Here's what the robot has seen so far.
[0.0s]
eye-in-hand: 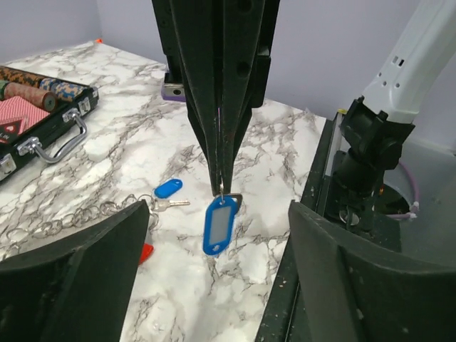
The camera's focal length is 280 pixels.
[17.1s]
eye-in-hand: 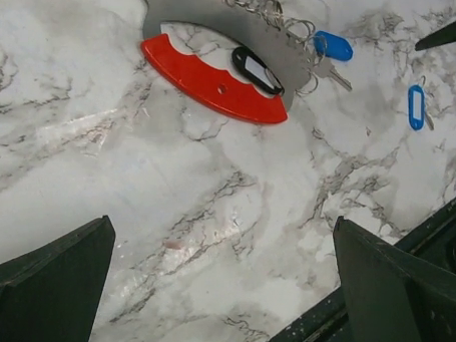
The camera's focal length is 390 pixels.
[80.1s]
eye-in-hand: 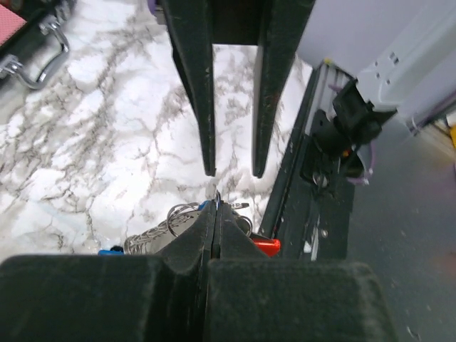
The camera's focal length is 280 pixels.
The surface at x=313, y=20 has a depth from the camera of 26.0 inches.
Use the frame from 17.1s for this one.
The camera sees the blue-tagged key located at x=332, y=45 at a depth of 13.5 inches.
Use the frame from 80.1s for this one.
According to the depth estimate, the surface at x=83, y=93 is 15.3 inches from the camera.
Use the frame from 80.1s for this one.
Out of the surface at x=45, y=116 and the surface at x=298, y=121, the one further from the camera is the surface at x=298, y=121.
